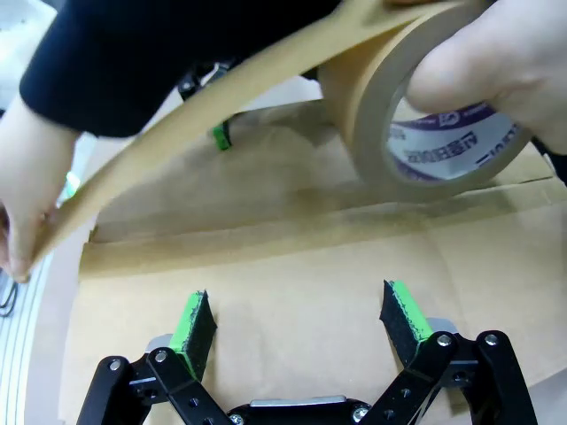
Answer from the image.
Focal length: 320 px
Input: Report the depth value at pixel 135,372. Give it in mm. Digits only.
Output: 93
